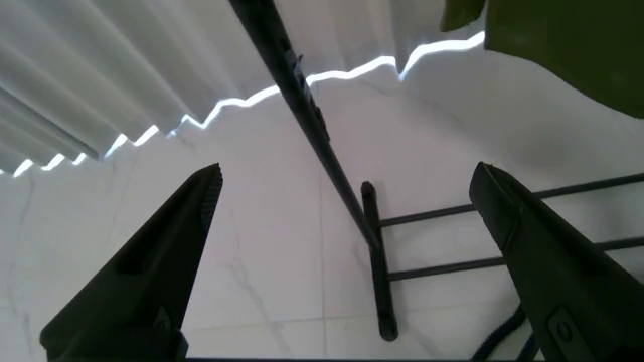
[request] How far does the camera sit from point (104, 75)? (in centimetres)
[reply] Point (104, 75) sits about 111.3 cm away.
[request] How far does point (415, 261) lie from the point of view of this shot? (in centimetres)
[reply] I'd say 80.1 cm.
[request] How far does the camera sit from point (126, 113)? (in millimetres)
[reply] 1272 mm.
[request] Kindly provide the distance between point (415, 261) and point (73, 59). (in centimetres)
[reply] Around 123.2 cm, point to point.
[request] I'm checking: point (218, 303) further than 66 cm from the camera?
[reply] Yes
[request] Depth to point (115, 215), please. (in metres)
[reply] Maybe 1.203 m.
